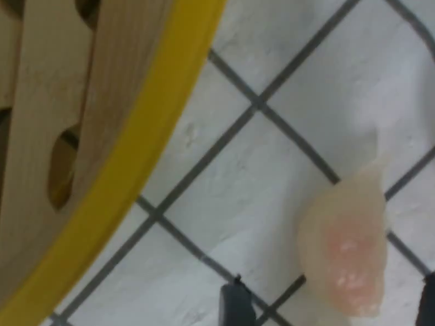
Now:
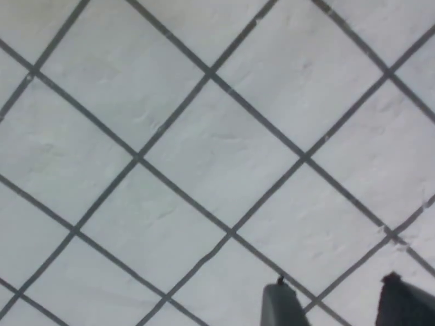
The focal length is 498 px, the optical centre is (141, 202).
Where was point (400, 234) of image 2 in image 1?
out of view
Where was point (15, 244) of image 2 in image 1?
out of view
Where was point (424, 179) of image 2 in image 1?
out of view
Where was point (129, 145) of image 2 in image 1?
out of view
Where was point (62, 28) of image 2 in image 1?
out of view
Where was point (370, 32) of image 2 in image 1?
out of view
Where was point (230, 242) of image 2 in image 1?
out of view
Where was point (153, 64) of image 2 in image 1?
out of view
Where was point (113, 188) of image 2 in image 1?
out of view
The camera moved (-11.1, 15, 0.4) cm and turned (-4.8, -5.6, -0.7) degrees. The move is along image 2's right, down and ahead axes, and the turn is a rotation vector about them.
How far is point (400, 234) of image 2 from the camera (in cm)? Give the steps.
In image 1: out of view, so can't triangulate
Depth ≈ 19.7 cm
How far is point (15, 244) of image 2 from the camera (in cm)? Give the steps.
In image 1: out of view, so can't triangulate
Depth ≈ 20.2 cm
